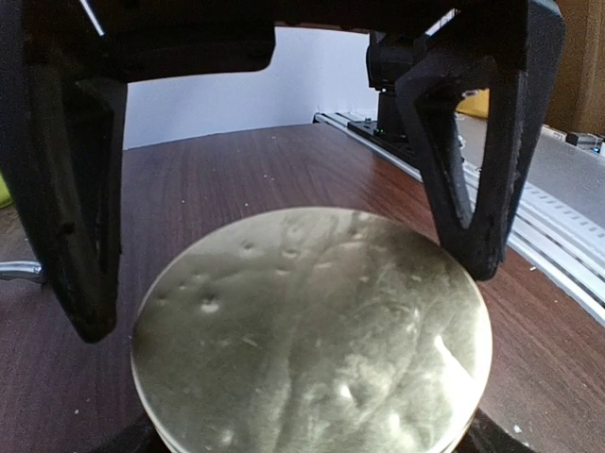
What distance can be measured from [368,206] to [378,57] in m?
0.190

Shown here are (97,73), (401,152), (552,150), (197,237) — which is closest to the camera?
(97,73)

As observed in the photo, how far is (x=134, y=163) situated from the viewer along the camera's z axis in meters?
0.366

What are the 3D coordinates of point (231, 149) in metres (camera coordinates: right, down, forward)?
(-0.102, -0.112, 0.392)

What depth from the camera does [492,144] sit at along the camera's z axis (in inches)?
2.67

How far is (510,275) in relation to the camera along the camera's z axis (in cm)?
17.7

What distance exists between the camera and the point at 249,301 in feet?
0.230

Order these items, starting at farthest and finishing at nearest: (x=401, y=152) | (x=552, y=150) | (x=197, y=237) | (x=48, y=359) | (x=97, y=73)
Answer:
(x=552, y=150)
(x=401, y=152)
(x=197, y=237)
(x=48, y=359)
(x=97, y=73)

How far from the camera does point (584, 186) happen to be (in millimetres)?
312

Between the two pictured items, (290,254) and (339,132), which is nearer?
(290,254)

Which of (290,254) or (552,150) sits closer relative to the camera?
(290,254)

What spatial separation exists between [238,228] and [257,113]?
1.591ft

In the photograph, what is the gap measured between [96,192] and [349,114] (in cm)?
56.3

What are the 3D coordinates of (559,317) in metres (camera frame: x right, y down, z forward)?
(0.145, 0.047, 0.143)

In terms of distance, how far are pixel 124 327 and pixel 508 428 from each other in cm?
18.6

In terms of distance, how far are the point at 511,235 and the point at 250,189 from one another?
227mm

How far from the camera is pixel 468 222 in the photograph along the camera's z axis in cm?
8.6

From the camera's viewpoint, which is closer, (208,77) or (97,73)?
(97,73)

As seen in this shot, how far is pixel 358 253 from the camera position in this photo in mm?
82

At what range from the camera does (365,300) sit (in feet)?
0.227

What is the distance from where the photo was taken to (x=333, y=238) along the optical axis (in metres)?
0.087

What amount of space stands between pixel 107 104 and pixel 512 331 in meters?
0.197

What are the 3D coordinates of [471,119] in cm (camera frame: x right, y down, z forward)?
(35.6, -26.0, 61.2)
